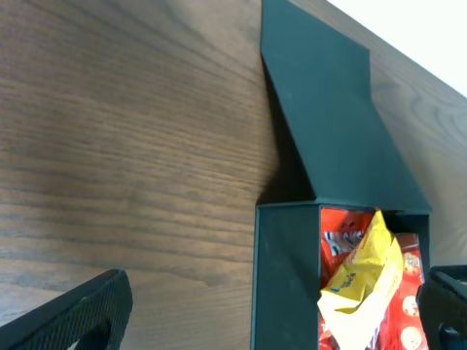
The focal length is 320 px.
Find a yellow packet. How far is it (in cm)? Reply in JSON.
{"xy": [358, 292], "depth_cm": 24.5}
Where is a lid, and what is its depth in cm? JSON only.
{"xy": [316, 62], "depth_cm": 39.1}
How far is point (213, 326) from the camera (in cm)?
27.2
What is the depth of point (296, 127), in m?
0.291
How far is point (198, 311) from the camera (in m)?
0.265
